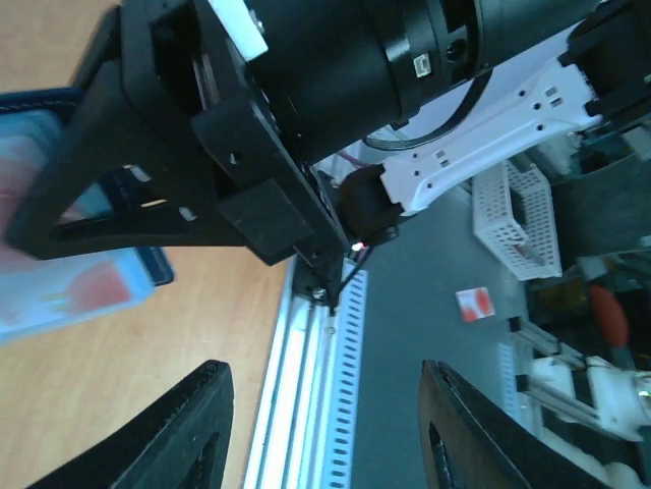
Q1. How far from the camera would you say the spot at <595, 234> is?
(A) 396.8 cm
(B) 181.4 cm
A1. B

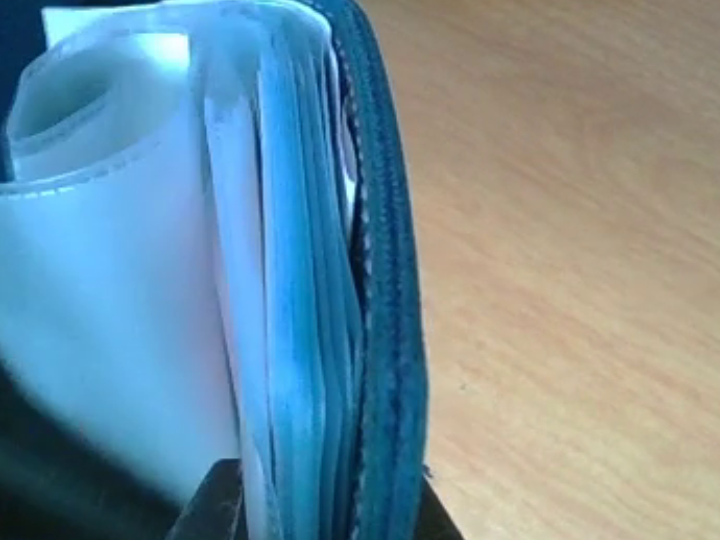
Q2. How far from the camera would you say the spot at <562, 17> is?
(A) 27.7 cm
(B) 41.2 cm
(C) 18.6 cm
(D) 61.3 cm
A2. B

